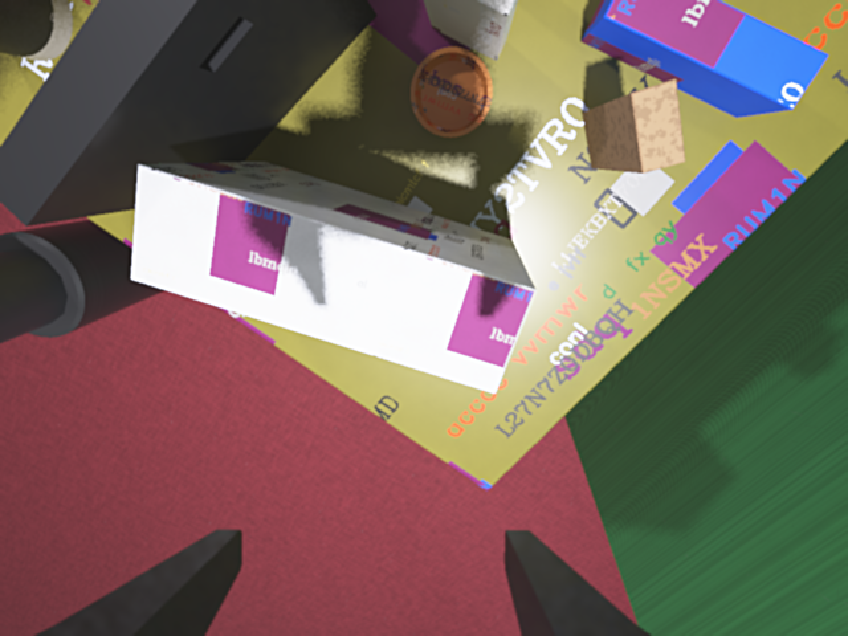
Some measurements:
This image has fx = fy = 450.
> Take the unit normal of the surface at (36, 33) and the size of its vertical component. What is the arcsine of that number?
0 deg.
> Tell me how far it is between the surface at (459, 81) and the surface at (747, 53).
6.3 in.
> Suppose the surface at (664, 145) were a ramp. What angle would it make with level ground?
0 deg.
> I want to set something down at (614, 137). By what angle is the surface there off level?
90 deg.
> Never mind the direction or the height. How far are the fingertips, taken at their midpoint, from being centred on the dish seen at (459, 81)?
5.2 in.
